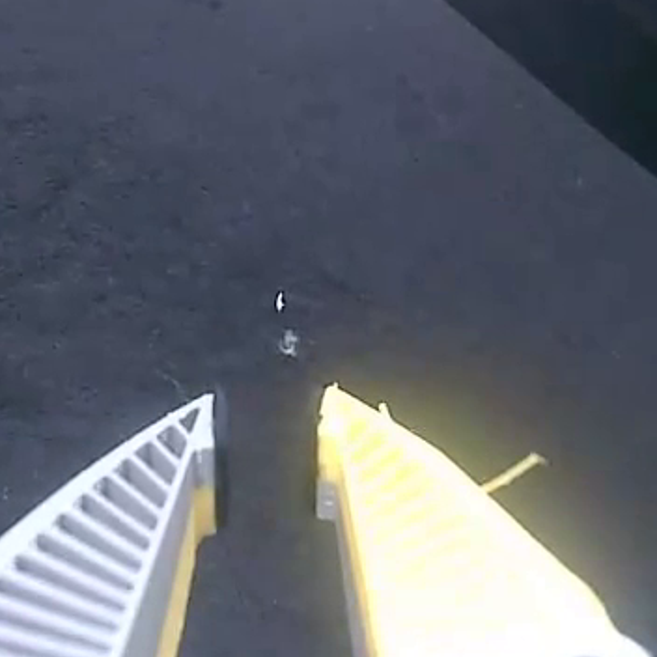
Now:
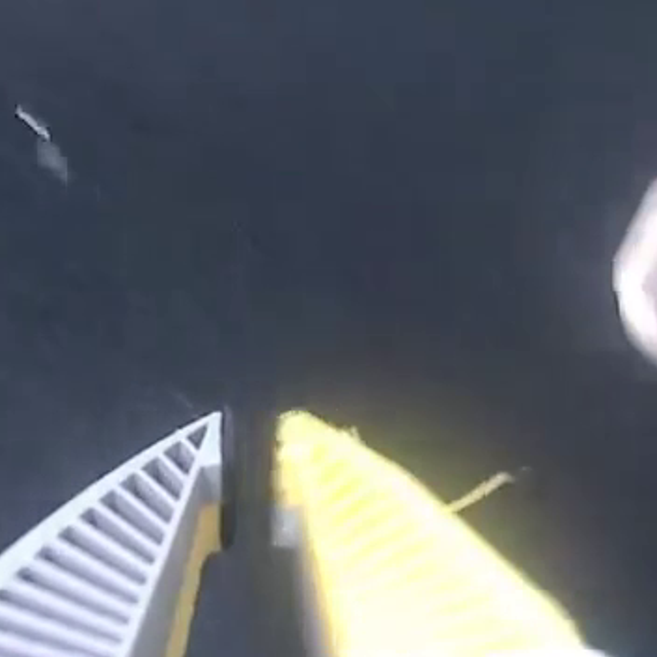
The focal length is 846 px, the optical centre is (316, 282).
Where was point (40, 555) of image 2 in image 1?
on the gripper
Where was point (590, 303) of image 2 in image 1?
out of view
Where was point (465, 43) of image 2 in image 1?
[635, 352]
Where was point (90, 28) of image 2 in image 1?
[329, 235]
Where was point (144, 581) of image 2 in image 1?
on the gripper
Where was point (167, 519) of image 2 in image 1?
on the gripper
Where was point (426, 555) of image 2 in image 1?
on the gripper
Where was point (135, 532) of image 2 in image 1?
on the gripper
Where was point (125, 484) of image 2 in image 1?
on the gripper
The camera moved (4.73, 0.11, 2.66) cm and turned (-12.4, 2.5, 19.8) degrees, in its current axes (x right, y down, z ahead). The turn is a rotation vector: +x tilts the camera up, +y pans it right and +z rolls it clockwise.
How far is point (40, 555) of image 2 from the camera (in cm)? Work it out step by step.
In image 1: it moves with the camera, so can't triangulate
Depth: about 9.3 cm
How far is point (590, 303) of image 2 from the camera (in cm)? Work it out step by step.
In image 1: out of view, so can't triangulate
Depth: about 25.1 cm
